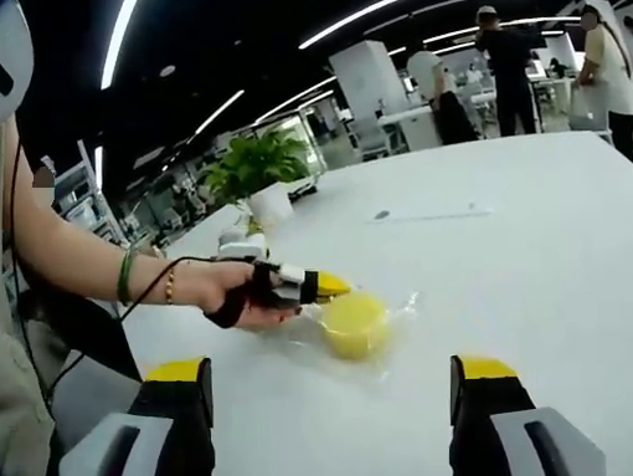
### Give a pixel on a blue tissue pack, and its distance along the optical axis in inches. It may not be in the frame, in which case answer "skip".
skip

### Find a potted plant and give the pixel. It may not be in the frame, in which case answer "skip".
(257,175)

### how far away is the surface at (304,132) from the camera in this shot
218.1 inches.

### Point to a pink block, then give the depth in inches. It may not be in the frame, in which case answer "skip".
skip

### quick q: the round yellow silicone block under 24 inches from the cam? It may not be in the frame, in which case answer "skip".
Yes.

